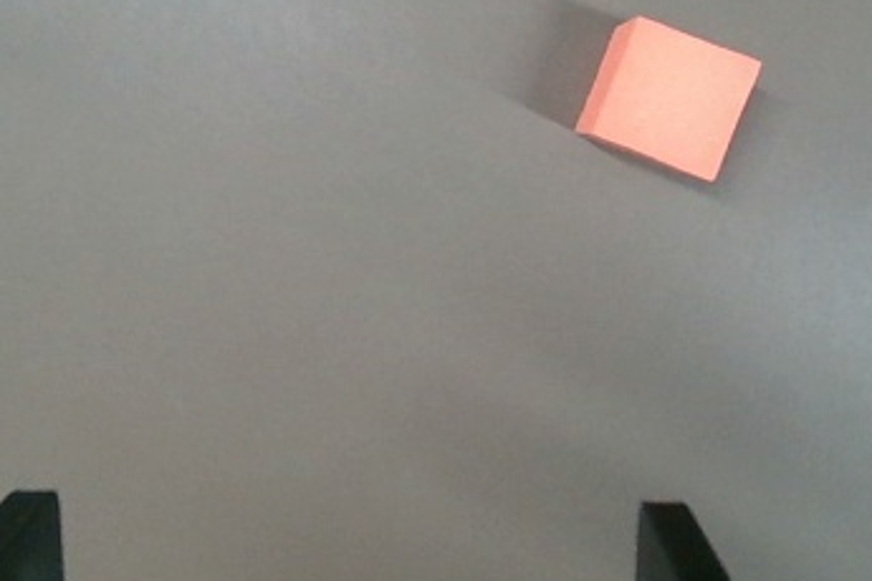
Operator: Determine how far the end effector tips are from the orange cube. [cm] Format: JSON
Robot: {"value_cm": 33.3}
